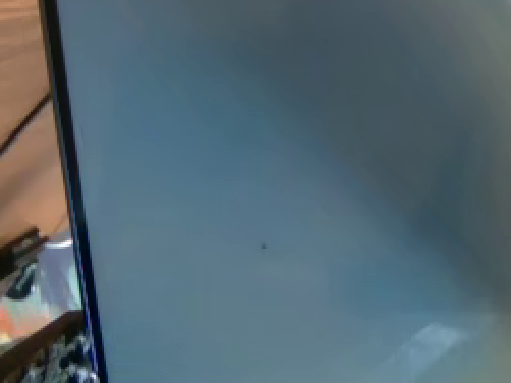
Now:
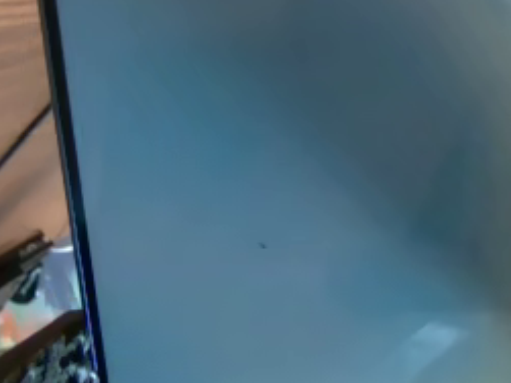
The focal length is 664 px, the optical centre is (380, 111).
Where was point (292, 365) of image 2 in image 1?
[279, 356]
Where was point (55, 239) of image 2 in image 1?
[51, 235]
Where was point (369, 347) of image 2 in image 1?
[356, 337]
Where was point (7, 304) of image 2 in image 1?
[2, 300]
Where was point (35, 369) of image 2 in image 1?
on the gripper
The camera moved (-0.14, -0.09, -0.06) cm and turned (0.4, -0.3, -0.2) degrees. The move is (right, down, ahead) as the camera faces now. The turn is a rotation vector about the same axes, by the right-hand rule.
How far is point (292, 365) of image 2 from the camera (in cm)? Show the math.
Same point in image 1: (279, 356)
Lens distortion: small
Without the rotation = (279, 356) rotated by (-0.4, 0.3, 0.2) degrees = (281, 361)
Parallax in x = 281 - 292 = -11 px
Pixels from centre = 281 - 380 = -99 px
Depth = (focal length * move right - pixels from centre * move ahead) / parallax = (664 * (-0.14) - (-99) * (-0.06)) / (-11) = (-92.96 - 5.94) / (-11) = -98.9 / (-11) = 9.0 cm
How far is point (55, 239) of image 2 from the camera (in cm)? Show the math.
Same point in image 1: (51, 235)
Lens distortion: small
Without the rotation = (51, 235) rotated by (-0.4, 0.3, 0.2) degrees = (54, 238)
Parallax in x = 54 - 55 = -1 px, too small to triangulate
Depth by eye: about 70.8 cm
